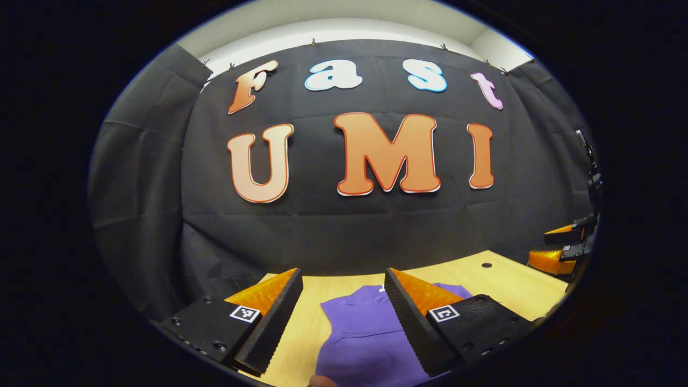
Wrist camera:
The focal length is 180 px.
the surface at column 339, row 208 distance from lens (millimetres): 626
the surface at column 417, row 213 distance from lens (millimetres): 626
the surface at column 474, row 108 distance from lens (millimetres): 523
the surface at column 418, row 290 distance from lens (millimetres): 95
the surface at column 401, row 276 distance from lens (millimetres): 121
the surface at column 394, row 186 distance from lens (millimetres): 598
